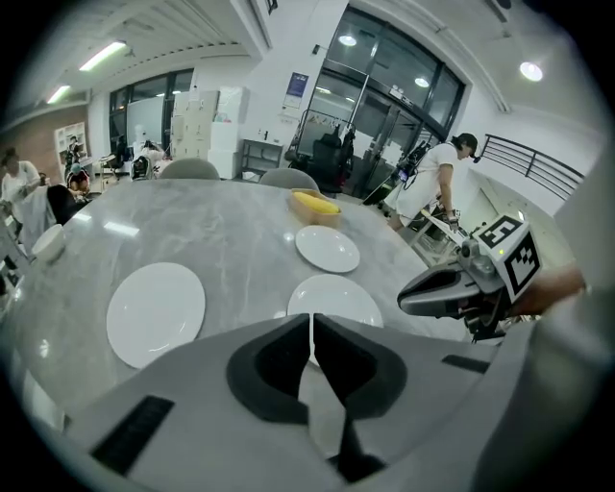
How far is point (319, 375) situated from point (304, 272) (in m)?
0.166

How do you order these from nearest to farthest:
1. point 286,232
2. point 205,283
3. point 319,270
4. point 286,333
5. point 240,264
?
point 286,333 < point 205,283 < point 240,264 < point 319,270 < point 286,232

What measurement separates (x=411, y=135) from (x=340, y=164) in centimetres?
228.7

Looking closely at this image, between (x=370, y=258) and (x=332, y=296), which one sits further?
(x=370, y=258)

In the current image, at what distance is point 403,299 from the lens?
0.170 m

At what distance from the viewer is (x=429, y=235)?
335.4 centimetres

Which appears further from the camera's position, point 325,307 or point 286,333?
point 325,307

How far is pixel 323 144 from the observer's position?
2.028m

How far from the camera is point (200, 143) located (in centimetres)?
192.6

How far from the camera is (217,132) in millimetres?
1850

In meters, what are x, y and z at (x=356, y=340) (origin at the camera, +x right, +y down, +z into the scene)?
(0.025, 0.052, 0.068)

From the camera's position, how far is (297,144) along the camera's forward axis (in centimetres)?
251.1

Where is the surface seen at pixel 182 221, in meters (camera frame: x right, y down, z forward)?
(-0.294, -0.051, 0.264)

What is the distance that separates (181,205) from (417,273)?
699mm

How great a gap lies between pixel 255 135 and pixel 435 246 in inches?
190.22

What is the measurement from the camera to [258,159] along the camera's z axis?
2574 millimetres

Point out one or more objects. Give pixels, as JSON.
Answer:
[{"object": "person", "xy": [432, 184]}]

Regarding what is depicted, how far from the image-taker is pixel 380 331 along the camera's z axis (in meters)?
0.070
